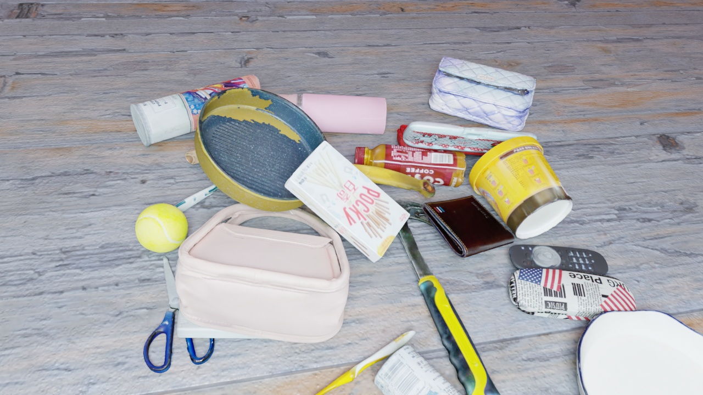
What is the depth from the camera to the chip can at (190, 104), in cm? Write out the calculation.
Edge pixels: (132, 120), (259, 88)
True size across the line of sight ≈ 22.5 cm
Apparent size = sqrt((259 - 132)^2 + (120 - 88)^2) = 131 px
Focal length ≈ 500 px
Distance = focal length * true size / apparent size = 500 * 22.5 / 131 = 85.9 cm
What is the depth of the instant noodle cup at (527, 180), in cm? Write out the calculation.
Edge pixels: (495, 145), (543, 232)
True size across the line of sight ≈ 14.8 cm
Apparent size = sqrt((543 - 495)^2 + (232 - 145)^2) = 99 px
Distance = focal length * true size / apparent size = 500 * 14.8 / 99 = 74.7 cm
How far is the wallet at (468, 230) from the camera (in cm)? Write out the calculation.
Edge pixels: (423, 205), (513, 241)
True size across the line of sight ≈ 13.8 cm
Apparent size = sqrt((513 - 423)^2 + (241 - 205)^2) = 97 px
Distance = focal length * true size / apparent size = 500 * 13.8 / 97 = 71.1 cm
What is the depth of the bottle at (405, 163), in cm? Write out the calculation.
Edge pixels: (354, 158), (464, 171)
True size across the line of sight ≈ 17.9 cm
Apparent size = sqrt((464 - 354)^2 + (171 - 158)^2) = 111 px
Distance = focal length * true size / apparent size = 500 * 17.9 / 111 = 80.6 cm
